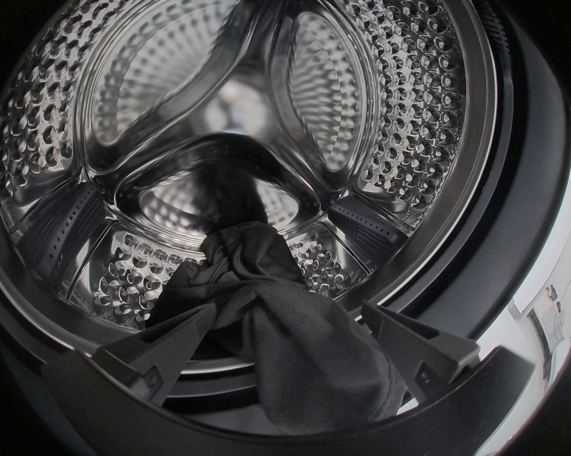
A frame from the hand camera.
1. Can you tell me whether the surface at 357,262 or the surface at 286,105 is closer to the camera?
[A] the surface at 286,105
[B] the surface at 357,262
[A]
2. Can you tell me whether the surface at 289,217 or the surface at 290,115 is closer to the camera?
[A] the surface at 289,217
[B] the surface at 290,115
[B]
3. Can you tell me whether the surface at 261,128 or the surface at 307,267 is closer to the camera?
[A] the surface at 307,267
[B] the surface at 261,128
[B]
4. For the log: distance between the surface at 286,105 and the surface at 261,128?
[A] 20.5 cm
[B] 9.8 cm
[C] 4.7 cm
[C]
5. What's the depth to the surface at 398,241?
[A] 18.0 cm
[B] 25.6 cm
[A]
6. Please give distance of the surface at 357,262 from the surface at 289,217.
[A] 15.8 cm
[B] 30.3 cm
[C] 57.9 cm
[A]
